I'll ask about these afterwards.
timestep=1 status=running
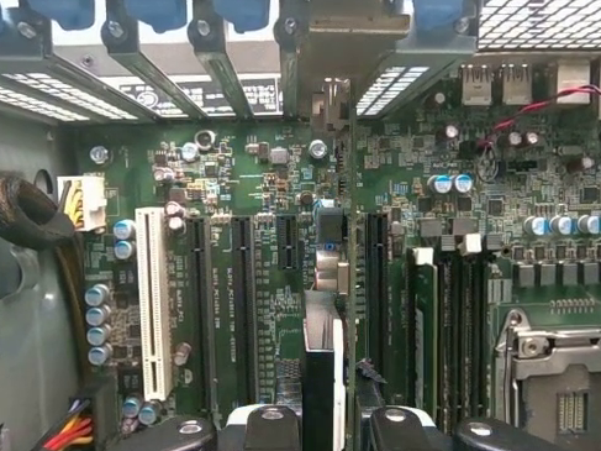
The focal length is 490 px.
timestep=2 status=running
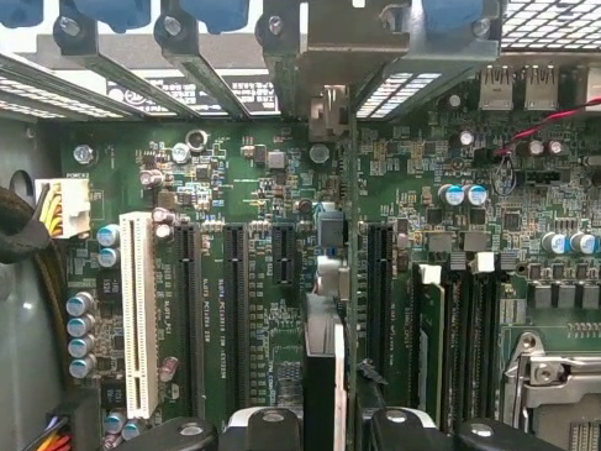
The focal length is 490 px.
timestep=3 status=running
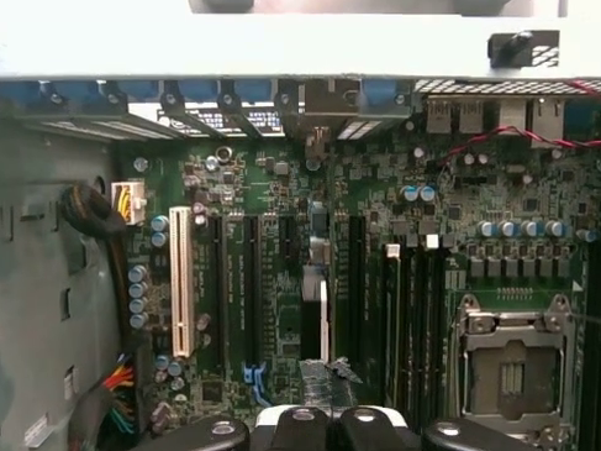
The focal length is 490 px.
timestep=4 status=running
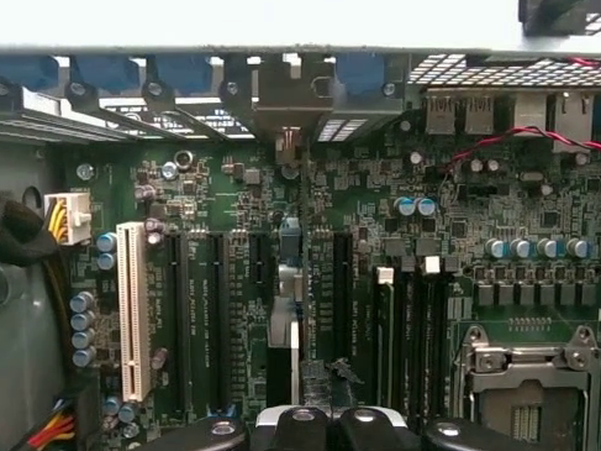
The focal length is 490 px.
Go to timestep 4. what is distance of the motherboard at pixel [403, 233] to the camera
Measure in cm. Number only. 24.1
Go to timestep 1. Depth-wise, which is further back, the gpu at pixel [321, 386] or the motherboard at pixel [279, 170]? motherboard
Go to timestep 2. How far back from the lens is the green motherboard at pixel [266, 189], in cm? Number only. 20.8
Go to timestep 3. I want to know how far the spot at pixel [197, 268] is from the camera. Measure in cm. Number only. 28.9
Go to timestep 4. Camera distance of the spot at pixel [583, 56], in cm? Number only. 9.0
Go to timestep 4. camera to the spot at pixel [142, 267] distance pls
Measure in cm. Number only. 23.5
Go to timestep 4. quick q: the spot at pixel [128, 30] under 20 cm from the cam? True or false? True.
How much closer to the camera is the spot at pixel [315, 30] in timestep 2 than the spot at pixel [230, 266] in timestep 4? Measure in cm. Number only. 15.1
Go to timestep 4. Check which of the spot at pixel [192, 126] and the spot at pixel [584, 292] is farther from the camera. spot at pixel [584, 292]
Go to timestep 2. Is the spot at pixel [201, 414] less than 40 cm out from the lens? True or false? True.
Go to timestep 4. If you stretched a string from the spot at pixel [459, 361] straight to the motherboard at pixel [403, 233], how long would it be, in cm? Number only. 7.0
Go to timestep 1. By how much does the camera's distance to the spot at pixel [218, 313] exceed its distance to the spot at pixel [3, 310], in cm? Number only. 5.2
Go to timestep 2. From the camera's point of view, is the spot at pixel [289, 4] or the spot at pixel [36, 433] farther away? spot at pixel [36, 433]
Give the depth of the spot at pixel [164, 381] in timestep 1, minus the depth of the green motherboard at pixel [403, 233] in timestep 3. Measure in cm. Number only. -6.6
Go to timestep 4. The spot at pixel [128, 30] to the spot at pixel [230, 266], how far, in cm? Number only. 16.6
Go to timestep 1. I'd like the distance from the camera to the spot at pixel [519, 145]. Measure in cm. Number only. 22.0
